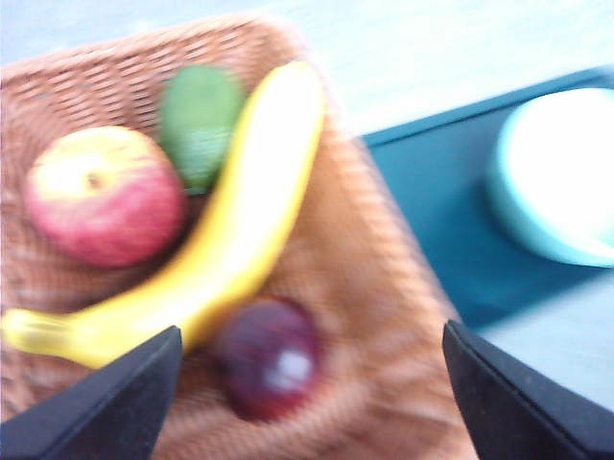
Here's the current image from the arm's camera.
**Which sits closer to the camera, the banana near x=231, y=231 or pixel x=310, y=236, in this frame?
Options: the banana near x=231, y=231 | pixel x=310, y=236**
the banana near x=231, y=231

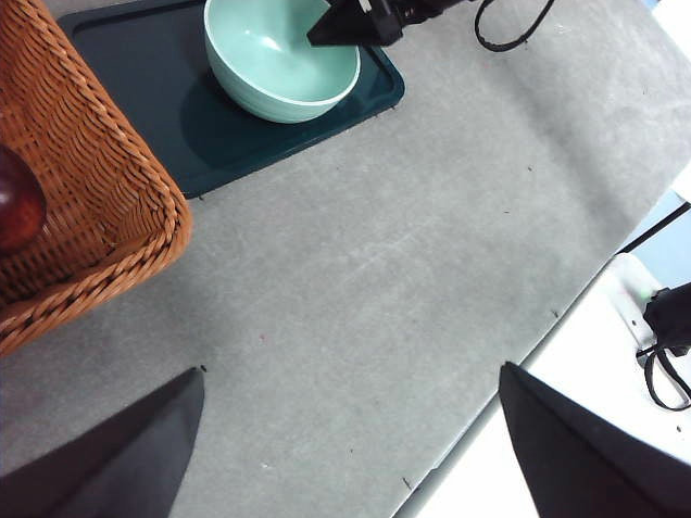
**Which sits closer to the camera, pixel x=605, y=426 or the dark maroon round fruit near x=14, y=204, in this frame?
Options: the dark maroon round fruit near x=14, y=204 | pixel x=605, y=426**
pixel x=605, y=426

